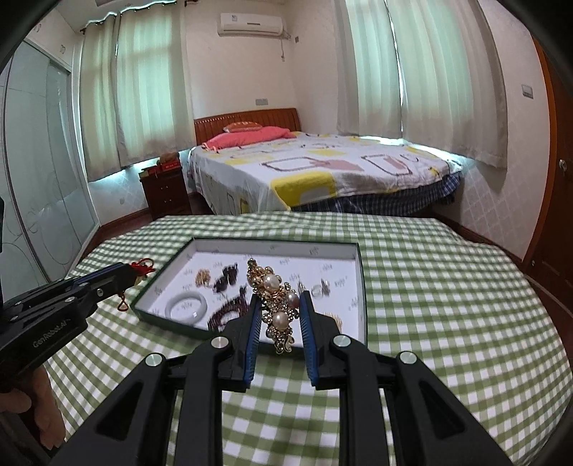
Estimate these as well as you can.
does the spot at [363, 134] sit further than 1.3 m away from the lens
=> Yes
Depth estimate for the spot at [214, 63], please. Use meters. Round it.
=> About 1.89 m
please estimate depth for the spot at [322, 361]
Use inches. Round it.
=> About 3 in
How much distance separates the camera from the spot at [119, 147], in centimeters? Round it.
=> About 171 cm
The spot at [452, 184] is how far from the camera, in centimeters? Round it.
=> About 103 cm
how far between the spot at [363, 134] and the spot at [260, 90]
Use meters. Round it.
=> About 1.53 m
